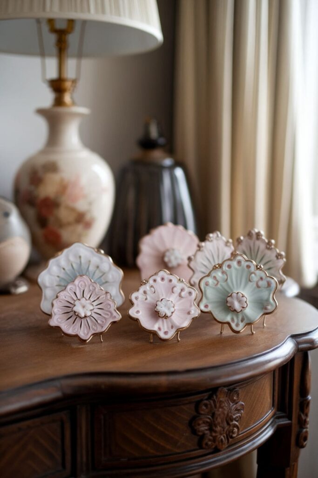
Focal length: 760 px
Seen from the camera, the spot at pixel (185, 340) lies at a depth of 112.2 cm.
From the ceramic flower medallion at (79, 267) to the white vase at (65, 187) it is 28.1 cm.
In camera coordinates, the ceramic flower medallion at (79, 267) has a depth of 116.3 cm.
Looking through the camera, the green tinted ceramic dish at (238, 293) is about 111.2 cm away.
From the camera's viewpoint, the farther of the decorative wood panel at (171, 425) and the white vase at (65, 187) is the white vase.
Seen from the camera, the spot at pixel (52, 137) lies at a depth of 145.2 cm.
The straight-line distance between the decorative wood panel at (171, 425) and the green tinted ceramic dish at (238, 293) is 21.4 cm.
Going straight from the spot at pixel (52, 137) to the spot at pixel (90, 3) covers 30.6 cm.
